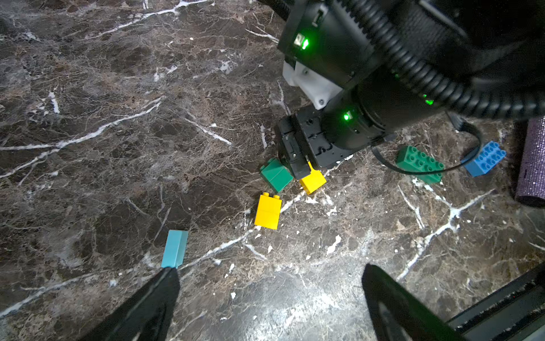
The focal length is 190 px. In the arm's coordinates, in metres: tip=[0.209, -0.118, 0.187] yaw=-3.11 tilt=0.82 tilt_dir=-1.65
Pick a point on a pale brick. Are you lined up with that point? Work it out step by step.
Pale brick: pixel (175, 248)
Spot straight below the gripper: (252, 251)
Offset right in the image ≈ -0.091 m
Offset up in the image ≈ 0.006 m
Image right, in the arm's axes = (cos(yaw), sin(yaw)) = (cos(-3.11), sin(-3.11)) = (-1.000, -0.032)
Image up, in the arm's axes = (-sin(yaw), cos(yaw)) = (0.032, -1.000)
Move = offset right * image right + offset up * image up = -0.091 * (-1.000, -0.032) + 0.006 * (0.032, -1.000) = (0.091, -0.003) m
New position = tip + move = (0.209, -0.118) + (0.091, -0.003) = (0.300, -0.121) m
Distance to move = sqrt(0.091^2 + (-0.003)^2) = 0.091 m
Lined up (within 0.02 m)? 0.091 >= 0.02, so no
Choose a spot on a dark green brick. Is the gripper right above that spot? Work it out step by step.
Dark green brick: pixel (418, 160)
Spot straight below the gripper: (252, 251)
Offset right in the image ≈ 0.265 m
Offset up in the image ≈ 0.126 m
Image right, in the arm's axes = (cos(yaw), sin(yaw)) = (cos(-3.11), sin(-3.11)) = (-1.000, -0.032)
Image up, in the arm's axes = (-sin(yaw), cos(yaw)) = (0.032, -1.000)
Move = offset right * image right + offset up * image up = 0.265 * (-1.000, -0.032) + 0.126 * (0.032, -1.000) = (-0.261, -0.134) m
New position = tip + move = (0.209, -0.118) + (-0.261, -0.134) = (-0.052, -0.252) m
Distance to move = sqrt((-0.261)^2 + (-0.134)^2) = 0.293 m
Lined up (within 0.02 m)? 0.293 >= 0.02, so no
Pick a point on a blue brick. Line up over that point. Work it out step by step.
Blue brick: pixel (484, 158)
Spot straight below the gripper: (252, 251)
Offset right in the image ≈ 0.395 m
Offset up in the image ≈ 0.136 m
Image right, in the arm's axes = (cos(yaw), sin(yaw)) = (cos(-3.11), sin(-3.11)) = (-1.000, -0.032)
Image up, in the arm's axes = (-sin(yaw), cos(yaw)) = (0.032, -1.000)
Move = offset right * image right + offset up * image up = 0.395 * (-1.000, -0.032) + 0.136 * (0.032, -1.000) = (-0.391, -0.149) m
New position = tip + move = (0.209, -0.118) + (-0.391, -0.149) = (-0.182, -0.267) m
Distance to move = sqrt((-0.391)^2 + (-0.149)^2) = 0.418 m
Lined up before moving (within 0.02 m)? 0.418 >= 0.02, so no
